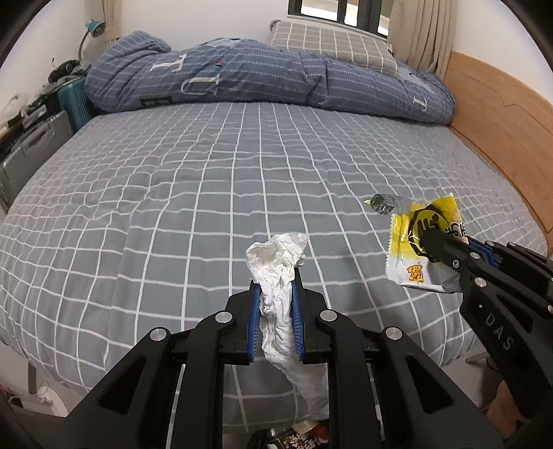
Is the bed at [221, 194] nearer the camera than the surface at [250, 135] is?
A. No
B. Yes
-> B.
Distance of the surface at [305, 404] from the lens?
A. 0.44 meters
B. 0.08 meters
C. 0.25 meters
D. 0.14 meters
-> D.
What's the camera depth reading for the surface at [116, 183]?
A. 0.18 meters
B. 0.89 meters
C. 0.31 meters
D. 0.52 meters
-> C.
Quick one: depth of the surface at [120, 341]?
A. 0.27 meters
B. 0.14 meters
-> B.
If I drew a straight line from the surface at [250, 135] to the bed at [221, 194], how long would it be?
A. 2.25 meters
B. 0.51 meters
C. 0.24 meters
D. 1.07 meters
-> C.
Can you tell me whether the surface at [135, 218] or the surface at [429, 152] is closer to the camera?
A. the surface at [429, 152]
B. the surface at [135, 218]
-> B.
